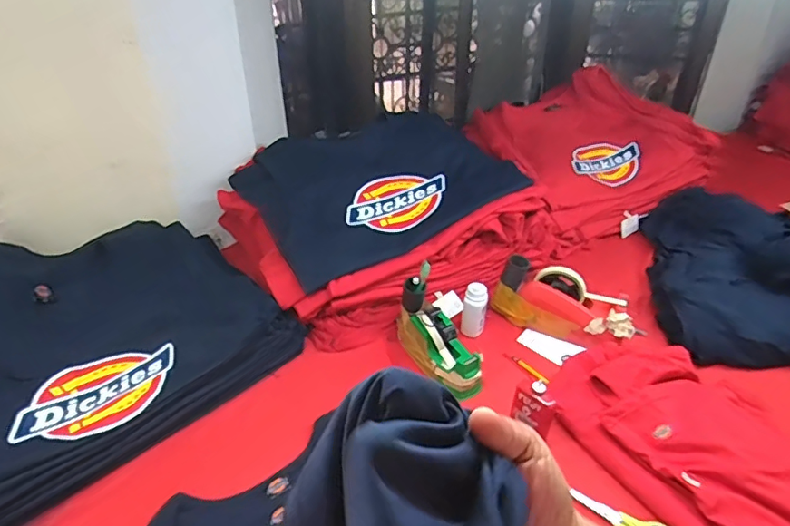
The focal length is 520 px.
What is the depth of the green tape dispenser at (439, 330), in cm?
86.7
